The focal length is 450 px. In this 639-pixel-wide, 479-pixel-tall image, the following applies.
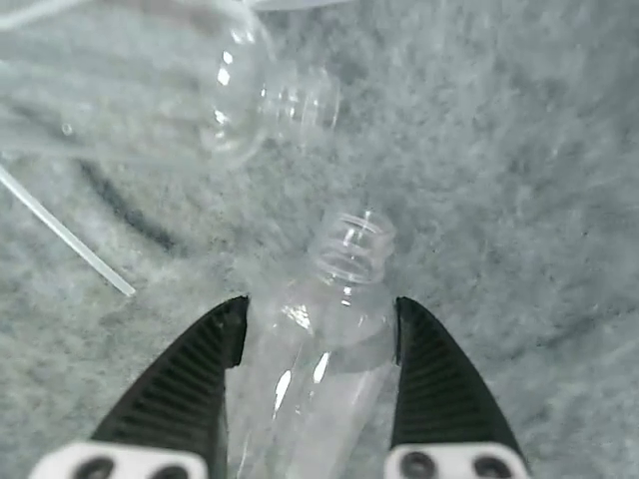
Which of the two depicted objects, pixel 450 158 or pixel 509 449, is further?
pixel 450 158

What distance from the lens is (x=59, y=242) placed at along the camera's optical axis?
0.140 meters

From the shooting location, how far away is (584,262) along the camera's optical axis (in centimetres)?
14.7

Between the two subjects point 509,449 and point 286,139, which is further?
point 286,139

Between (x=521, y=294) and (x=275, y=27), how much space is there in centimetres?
11.3

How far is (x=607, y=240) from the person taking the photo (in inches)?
5.72

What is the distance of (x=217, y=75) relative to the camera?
0.426ft

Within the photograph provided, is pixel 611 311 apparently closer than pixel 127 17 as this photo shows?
No

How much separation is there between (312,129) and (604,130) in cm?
8.8

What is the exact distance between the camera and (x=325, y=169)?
0.450 ft

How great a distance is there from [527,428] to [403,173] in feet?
0.346

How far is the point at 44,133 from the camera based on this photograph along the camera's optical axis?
131 millimetres

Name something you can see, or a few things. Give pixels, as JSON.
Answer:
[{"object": "clear bottle", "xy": [344, 261]}]

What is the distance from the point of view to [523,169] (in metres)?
0.138

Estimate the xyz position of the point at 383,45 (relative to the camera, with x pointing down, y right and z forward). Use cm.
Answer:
(-5.5, 1.5, 12.7)

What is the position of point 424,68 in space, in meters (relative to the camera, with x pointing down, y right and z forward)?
(-0.049, 0.027, 0.129)

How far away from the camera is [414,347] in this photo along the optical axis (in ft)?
0.372

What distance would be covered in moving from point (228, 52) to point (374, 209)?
62 millimetres
